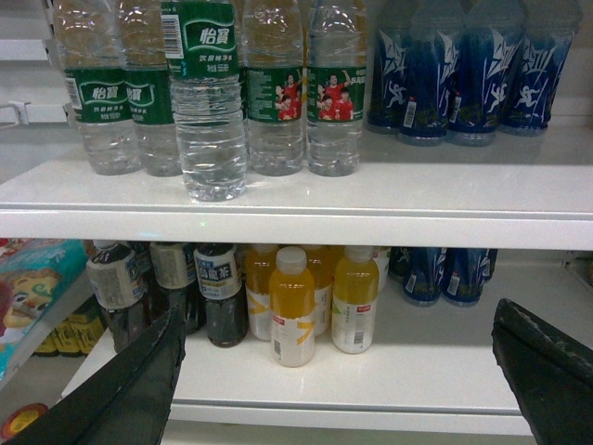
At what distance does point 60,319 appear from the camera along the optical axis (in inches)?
23.83

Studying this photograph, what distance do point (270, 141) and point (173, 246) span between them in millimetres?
229

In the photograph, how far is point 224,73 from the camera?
318 mm

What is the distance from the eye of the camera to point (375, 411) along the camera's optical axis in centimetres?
49.5

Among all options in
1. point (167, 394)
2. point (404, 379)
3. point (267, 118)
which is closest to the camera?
point (167, 394)

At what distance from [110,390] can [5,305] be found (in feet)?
2.00

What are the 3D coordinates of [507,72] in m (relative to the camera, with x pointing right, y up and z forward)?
(0.284, 0.202, 0.496)

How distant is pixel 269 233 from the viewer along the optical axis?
1.172 ft

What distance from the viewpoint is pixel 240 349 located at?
581mm

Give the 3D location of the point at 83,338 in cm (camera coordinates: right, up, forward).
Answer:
(-47.7, -26.1, 82.8)

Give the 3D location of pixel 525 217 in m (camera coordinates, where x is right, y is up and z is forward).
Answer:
(0.216, 0.004, 0.343)

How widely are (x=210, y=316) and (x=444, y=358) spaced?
0.37 meters

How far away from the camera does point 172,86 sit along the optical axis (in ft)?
1.07

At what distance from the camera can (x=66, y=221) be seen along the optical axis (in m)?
0.37

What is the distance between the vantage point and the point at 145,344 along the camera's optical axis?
0.272 ft

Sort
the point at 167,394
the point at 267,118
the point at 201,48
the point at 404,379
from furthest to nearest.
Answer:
the point at 404,379
the point at 267,118
the point at 201,48
the point at 167,394

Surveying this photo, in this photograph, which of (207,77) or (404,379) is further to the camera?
(404,379)

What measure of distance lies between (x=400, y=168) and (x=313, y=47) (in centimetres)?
17.4

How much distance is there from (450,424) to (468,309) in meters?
0.23

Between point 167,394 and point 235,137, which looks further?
point 235,137

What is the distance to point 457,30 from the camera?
0.47 m

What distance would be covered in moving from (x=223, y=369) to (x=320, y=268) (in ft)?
0.69

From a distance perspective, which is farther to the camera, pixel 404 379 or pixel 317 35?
pixel 404 379
